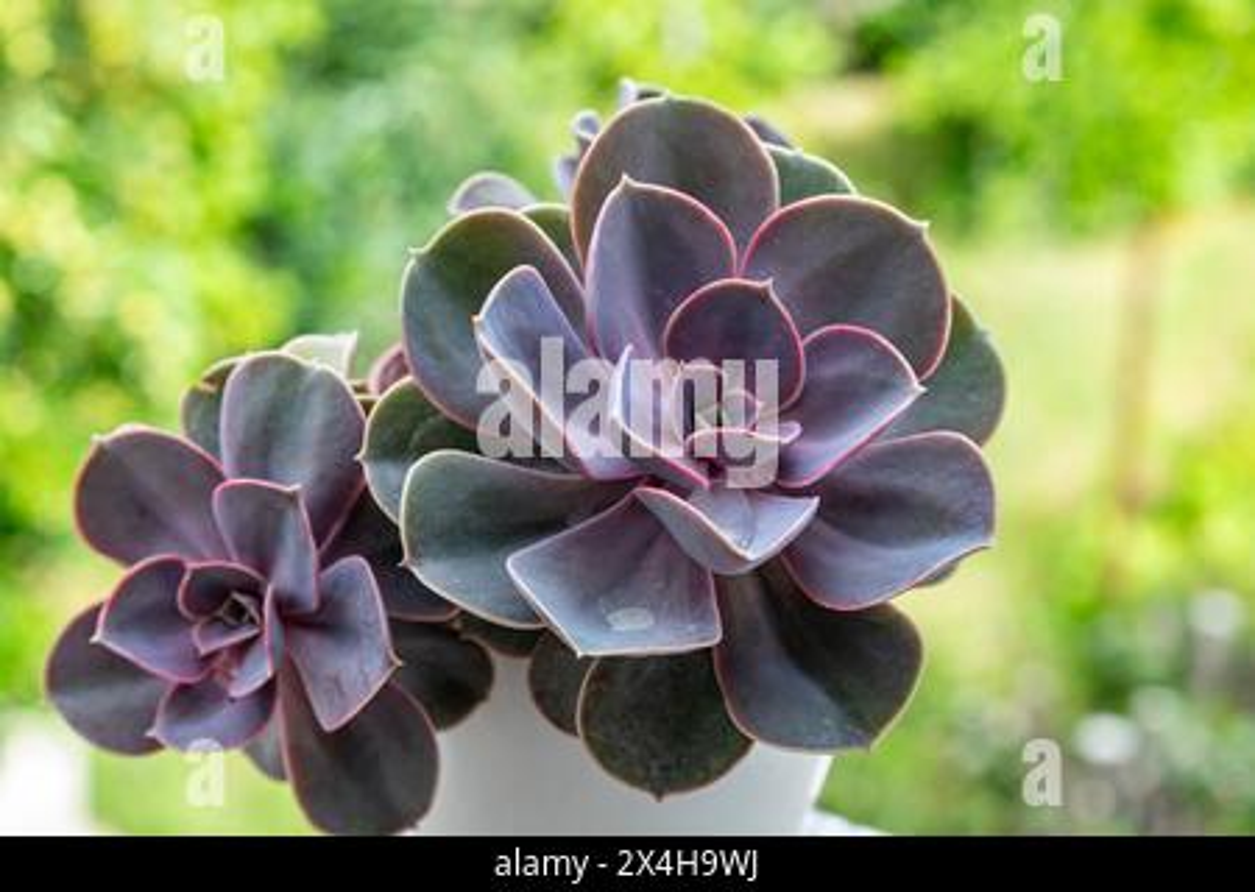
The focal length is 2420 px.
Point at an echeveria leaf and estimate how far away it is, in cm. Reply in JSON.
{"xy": [486, 525], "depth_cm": 52.8}
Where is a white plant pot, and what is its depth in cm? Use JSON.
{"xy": [587, 798], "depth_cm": 57.1}
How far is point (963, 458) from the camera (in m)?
0.526
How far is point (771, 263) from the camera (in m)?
0.547
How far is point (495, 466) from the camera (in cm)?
52.8
